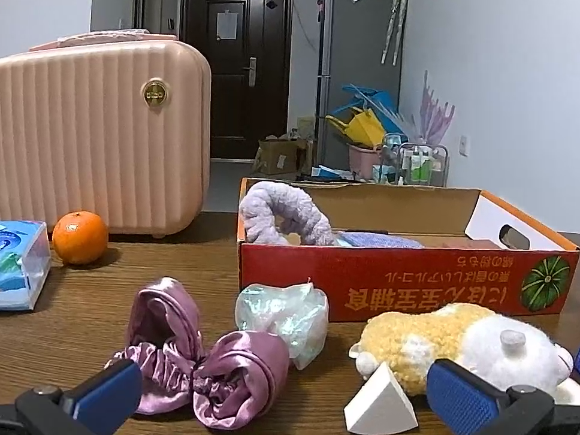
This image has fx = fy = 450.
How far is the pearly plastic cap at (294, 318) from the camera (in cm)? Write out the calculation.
Real size ≈ 6.4 cm
Opposite edges: (246, 287), (325, 339)
Size in the image = √((325 - 246)² + (339 - 287)²) = 95 px
Depth = focal length · real size / size in the image = 450 · 6.4 / 95 = 30.3 cm
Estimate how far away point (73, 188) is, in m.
0.48
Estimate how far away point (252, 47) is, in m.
4.29
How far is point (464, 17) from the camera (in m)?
1.70
